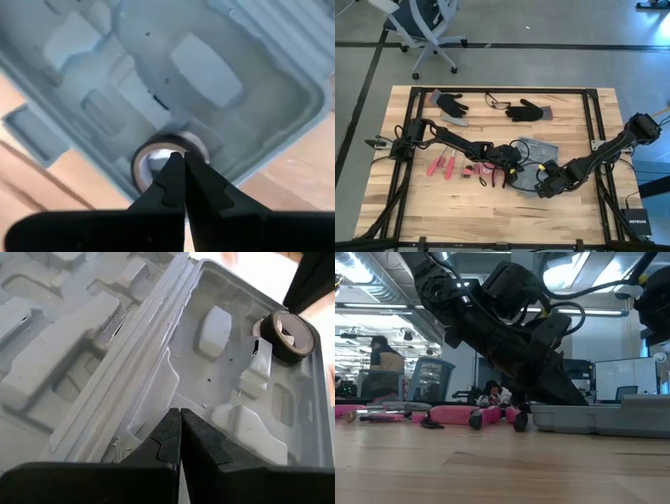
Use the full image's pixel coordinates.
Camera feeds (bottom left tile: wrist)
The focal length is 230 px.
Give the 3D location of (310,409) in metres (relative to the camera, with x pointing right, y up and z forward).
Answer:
(0.100, -0.022, 0.165)

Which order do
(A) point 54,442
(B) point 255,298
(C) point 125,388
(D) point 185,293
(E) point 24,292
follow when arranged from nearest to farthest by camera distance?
(A) point 54,442
(C) point 125,388
(E) point 24,292
(D) point 185,293
(B) point 255,298

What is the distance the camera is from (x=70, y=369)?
122 millimetres

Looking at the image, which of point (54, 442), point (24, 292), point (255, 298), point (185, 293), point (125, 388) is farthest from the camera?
point (255, 298)

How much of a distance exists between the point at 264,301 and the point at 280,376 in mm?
67

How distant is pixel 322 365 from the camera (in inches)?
7.14

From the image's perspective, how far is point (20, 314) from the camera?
12.0cm

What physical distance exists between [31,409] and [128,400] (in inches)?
1.87

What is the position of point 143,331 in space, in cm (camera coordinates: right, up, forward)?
(-1.4, 2.6, 12.9)

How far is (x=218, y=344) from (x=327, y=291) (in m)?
0.075

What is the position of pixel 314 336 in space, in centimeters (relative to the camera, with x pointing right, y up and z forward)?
(12.2, 3.4, 19.5)

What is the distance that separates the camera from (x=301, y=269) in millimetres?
154

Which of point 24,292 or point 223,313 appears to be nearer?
point 24,292

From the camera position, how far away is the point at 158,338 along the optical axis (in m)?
0.133

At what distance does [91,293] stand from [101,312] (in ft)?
0.093

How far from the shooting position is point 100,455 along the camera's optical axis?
0.297 ft

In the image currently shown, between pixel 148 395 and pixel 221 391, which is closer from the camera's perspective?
pixel 148 395

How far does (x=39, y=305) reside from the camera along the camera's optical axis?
0.134m

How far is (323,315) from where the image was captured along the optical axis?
28.3 cm

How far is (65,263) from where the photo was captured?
0.505 feet

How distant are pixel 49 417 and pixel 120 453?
40 mm

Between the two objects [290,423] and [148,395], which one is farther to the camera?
[290,423]

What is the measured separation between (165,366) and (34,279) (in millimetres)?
105
